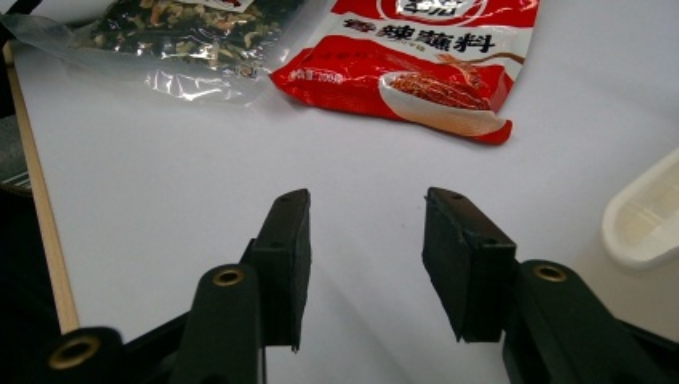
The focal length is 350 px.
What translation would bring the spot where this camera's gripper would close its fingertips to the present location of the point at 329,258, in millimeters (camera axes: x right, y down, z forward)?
(-13, 23, 45)

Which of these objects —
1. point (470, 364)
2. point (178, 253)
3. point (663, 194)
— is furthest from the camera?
point (178, 253)

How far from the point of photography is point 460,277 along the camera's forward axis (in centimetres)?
7.8

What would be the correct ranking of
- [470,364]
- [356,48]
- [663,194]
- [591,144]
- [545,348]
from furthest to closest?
[356,48]
[591,144]
[470,364]
[663,194]
[545,348]

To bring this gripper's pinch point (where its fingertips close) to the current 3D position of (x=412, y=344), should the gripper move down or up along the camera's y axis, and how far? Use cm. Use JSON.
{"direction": "down", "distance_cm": 5.2}

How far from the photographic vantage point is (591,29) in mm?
261

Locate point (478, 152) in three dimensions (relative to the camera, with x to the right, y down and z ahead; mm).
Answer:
(76, -22, 191)

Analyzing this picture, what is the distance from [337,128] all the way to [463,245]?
145 millimetres

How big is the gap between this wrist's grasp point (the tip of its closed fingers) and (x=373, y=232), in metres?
0.05

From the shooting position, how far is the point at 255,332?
0.05 m

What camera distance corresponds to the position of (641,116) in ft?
0.66

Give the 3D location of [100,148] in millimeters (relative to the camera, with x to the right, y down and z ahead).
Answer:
(-148, -27, 214)

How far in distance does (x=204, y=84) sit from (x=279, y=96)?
5.2 centimetres

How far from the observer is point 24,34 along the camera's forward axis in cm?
25.4

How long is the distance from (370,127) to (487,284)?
0.15 metres

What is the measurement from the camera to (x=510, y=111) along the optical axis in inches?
8.28

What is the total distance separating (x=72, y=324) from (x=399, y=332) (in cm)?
13.9

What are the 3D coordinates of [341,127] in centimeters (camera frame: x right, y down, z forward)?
(0.2, -3.9, 21.0)

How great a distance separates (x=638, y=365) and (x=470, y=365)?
0.09 m

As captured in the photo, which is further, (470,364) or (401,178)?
(401,178)

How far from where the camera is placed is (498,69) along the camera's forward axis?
8.31 inches

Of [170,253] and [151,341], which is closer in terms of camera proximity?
[151,341]

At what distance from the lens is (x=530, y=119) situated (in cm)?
20.5

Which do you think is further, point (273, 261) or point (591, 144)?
point (591, 144)

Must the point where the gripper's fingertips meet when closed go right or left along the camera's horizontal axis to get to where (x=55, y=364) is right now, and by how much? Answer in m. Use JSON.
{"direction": "left", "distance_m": 0.051}

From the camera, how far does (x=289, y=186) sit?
0.18 m

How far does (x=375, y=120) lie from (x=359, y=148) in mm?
25
